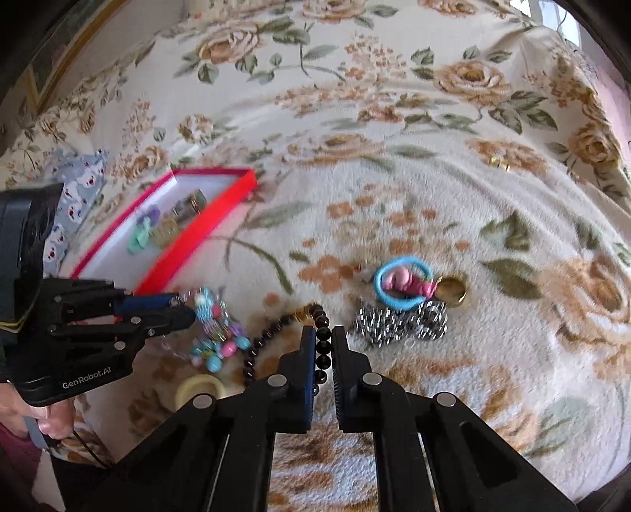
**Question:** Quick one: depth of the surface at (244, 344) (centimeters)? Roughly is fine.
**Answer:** It's roughly 15 centimeters from the lens.

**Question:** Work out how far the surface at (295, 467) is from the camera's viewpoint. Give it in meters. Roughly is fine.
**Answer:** About 0.09 meters from the camera.

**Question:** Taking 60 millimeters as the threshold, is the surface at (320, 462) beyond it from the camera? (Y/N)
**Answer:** Y.

